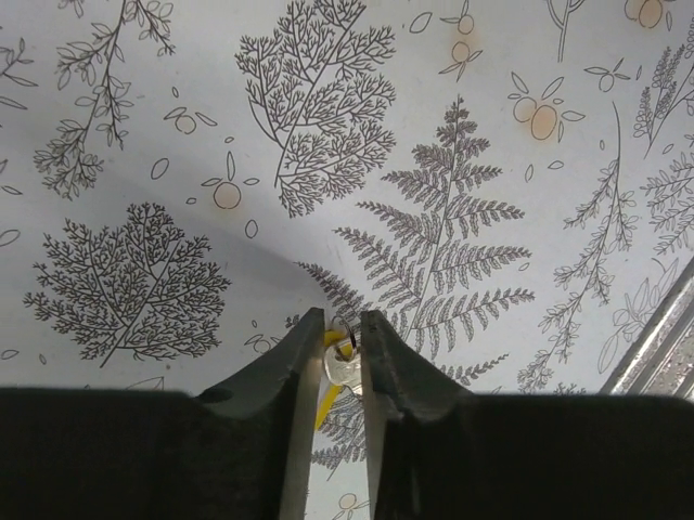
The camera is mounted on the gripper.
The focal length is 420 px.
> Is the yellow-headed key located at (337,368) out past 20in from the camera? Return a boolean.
false
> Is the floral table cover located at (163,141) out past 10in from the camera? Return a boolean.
false
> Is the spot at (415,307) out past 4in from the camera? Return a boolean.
true
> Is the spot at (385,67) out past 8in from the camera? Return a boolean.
false
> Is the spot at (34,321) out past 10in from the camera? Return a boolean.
false
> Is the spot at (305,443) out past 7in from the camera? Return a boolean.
false
